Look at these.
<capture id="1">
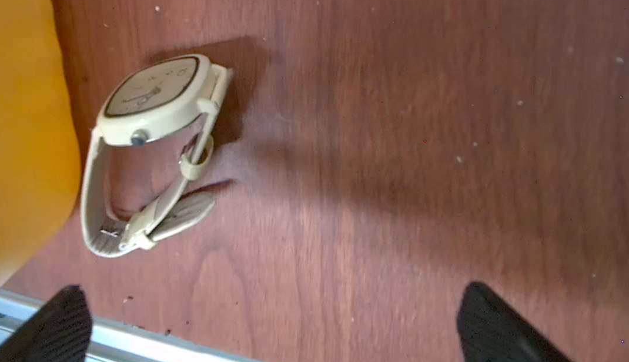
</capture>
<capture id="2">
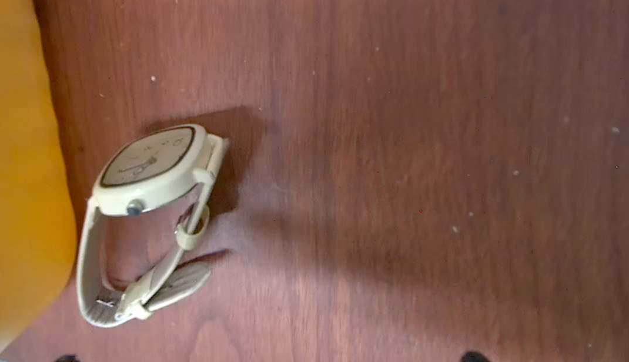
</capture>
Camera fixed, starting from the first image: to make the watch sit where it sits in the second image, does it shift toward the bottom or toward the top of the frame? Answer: Toward the bottom.
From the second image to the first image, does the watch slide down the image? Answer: No.
